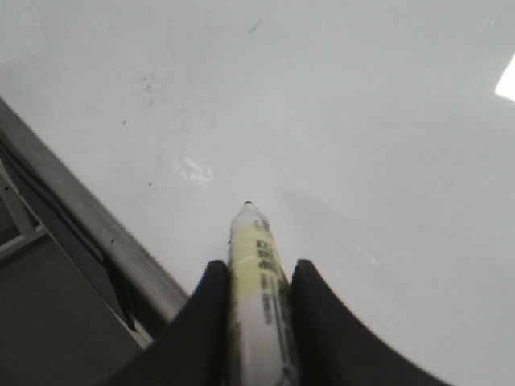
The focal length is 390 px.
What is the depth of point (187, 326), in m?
0.080
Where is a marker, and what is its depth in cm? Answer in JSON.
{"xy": [261, 345], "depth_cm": 7.9}
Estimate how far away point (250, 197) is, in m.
0.228
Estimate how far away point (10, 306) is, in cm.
109.3
